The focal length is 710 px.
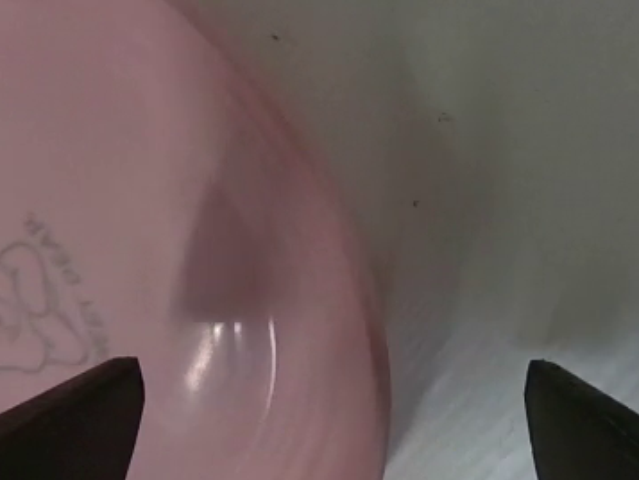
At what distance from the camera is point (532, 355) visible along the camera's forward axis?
151mm

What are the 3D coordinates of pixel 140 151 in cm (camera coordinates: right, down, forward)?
(-3.9, -1.9, 15.6)

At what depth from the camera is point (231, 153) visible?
0.150 meters

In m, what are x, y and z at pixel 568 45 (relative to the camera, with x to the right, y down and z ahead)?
(0.046, -0.036, 0.130)

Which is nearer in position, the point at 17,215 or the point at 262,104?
the point at 262,104

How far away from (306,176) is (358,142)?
0.50 inches

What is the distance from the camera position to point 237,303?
161 mm

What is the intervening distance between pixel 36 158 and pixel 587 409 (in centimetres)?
12.7

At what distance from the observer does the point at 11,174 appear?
0.542 ft

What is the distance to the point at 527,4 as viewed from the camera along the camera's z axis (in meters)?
0.129

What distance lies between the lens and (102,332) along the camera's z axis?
0.572 feet

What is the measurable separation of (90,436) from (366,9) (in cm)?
9.3

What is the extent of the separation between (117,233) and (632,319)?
0.379 feet

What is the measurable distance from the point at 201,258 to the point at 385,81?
57 millimetres

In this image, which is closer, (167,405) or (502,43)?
(502,43)

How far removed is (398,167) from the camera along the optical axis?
14.5 centimetres

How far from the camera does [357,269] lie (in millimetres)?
148

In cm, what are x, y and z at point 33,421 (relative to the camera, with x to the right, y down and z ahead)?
(-4.3, 2.7, 10.6)

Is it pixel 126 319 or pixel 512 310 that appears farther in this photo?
pixel 126 319

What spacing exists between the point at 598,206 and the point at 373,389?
61mm

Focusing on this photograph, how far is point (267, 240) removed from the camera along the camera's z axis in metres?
0.153
